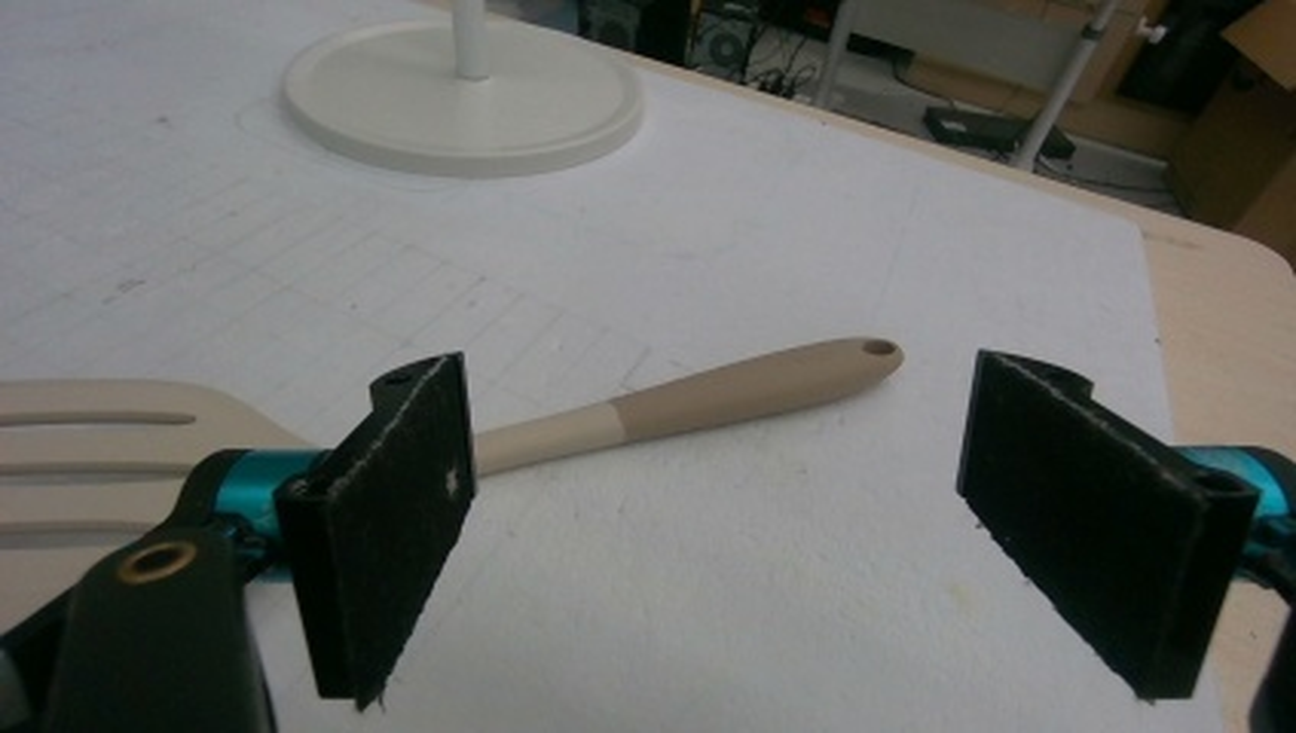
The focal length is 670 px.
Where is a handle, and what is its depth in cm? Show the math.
Position in the image: (790, 380)
Opposite edges: (682, 379), (694, 430)
Apparent size = sqrt((694 - 682)^2 + (430 - 379)^2) = 52 px
Actual size: about 1.8 cm
Depth = focal length * actual size / apparent size = 670 * 1.8 / 52 = 23.2 cm
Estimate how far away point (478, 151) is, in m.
0.333
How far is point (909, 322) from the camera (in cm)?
28.9
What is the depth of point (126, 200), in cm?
29.0
